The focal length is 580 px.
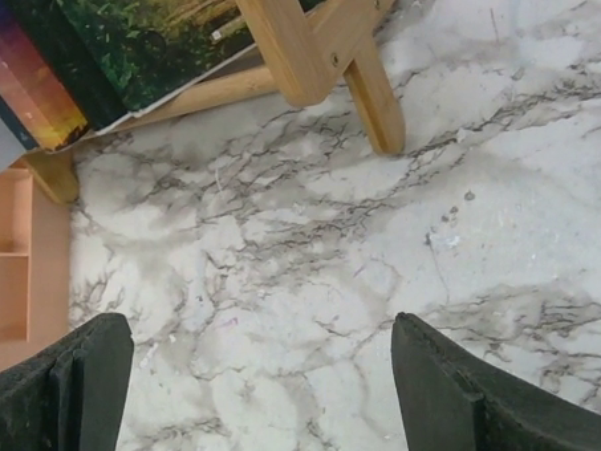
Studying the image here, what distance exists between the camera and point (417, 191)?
1.180 ft

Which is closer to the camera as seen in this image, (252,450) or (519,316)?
(519,316)

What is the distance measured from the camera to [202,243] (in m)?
0.459

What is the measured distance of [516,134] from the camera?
329 millimetres

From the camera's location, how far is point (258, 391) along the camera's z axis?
16.41 inches

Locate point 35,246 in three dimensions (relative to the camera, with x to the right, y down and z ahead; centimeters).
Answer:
(-24.9, 1.9, 52.9)

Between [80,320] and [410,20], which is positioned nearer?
[410,20]

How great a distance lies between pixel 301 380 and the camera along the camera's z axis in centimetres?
39.6

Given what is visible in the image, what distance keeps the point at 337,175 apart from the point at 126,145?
22.7 cm

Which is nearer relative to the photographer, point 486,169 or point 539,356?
point 539,356

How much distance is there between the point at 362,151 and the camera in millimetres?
384

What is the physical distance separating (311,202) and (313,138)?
4.5 cm

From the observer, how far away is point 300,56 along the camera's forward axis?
27.1 cm

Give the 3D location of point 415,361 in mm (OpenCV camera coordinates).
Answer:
(25, 29, 123)

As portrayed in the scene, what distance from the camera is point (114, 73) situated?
33.3 cm

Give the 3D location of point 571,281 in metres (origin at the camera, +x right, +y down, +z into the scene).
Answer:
(0.142, 0.030, 0.306)

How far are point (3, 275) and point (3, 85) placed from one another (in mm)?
246

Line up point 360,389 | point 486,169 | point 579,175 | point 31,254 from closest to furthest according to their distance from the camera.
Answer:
point 579,175 < point 486,169 < point 360,389 < point 31,254

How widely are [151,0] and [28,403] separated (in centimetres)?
28.5

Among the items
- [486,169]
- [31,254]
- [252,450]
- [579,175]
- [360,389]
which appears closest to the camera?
[579,175]

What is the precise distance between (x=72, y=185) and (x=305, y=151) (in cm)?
26.6

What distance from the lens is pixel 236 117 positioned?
1.470ft

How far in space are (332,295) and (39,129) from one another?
21.7cm
